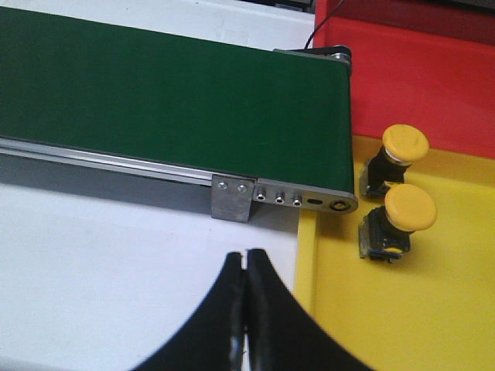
**Getting the metal bracket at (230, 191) to the yellow button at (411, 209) means moving it which way on screen, right or left?**
Right.

**Imagine someone sliding the metal bracket over to the yellow tray at (418, 312). Right or left, in the image?**
Right.

**is the yellow tray at (418, 312) down or up from the yellow button in the frame**
Down.

**Which direction on screen, down or up, brings the metal bracket to the yellow tray at (418, 312)?**
Down.

**Does the width of the yellow button fall short of 2 centimeters? Write 1 for yes and 0 for no.**
0

